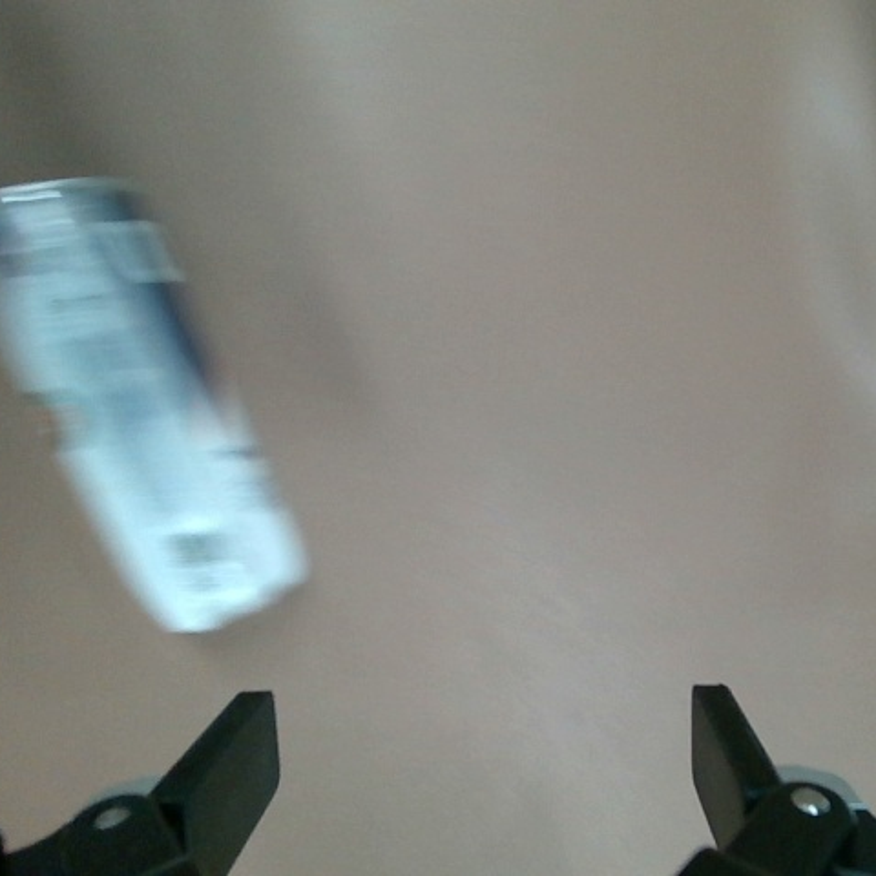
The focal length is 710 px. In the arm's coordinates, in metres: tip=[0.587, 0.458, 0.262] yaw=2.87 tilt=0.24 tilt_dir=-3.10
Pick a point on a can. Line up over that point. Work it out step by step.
Can: at (75, 274)
Going straight down, the gripper lands at: (409, 524)
Offset right in the picture: about -0.159 m
Offset up in the picture: about 0.134 m
Picture right, in the arm's axes = (cos(yaw), sin(yaw)) = (cos(2.87), sin(2.87)) = (-0.963, 0.268)
Picture up, in the arm's axes = (-sin(yaw), cos(yaw)) = (-0.268, -0.963)
Move = offset right * picture right + offset up * picture up = -0.159 * (-0.963, 0.268) + 0.134 * (-0.268, -0.963) = (0.117, -0.172) m
Target = tip + move = (0.587, 0.458) + (0.117, -0.172) = (0.704, 0.286) m
Distance to move = sqrt(0.117^2 + (-0.172)^2) = 0.208 m
Lined up before the move (within 0.02 m)? 0.208 >= 0.02, so no
